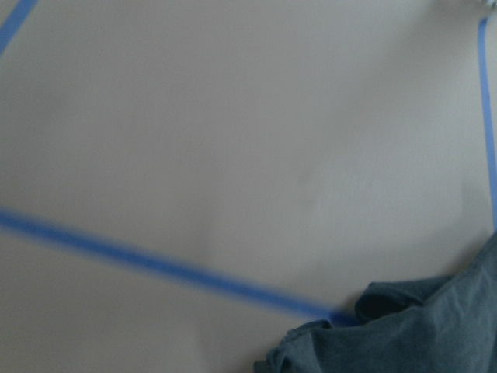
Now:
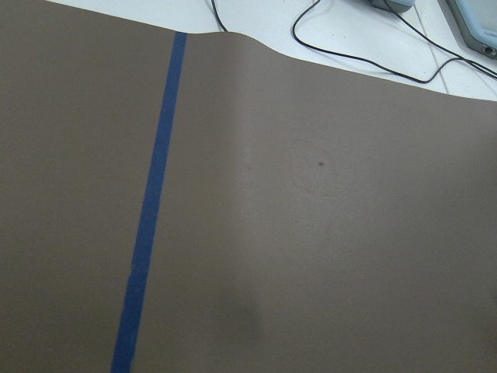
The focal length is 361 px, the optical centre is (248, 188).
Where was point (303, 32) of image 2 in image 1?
out of view
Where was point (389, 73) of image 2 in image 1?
out of view
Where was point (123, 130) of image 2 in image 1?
out of view
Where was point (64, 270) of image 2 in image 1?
out of view
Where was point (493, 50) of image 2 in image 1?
out of view
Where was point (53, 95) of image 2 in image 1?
out of view
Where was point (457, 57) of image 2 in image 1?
out of view
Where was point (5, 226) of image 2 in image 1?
out of view
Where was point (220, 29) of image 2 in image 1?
out of view
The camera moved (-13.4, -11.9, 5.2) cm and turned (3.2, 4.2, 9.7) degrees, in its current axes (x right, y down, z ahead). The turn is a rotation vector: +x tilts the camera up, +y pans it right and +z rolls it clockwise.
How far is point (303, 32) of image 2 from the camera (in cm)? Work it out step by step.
Match in image 1: out of view, so can't triangulate
Estimated depth ≈ 54.4 cm
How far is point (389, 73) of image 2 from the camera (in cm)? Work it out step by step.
Match in image 1: out of view, so can't triangulate
Estimated depth ≈ 54.9 cm
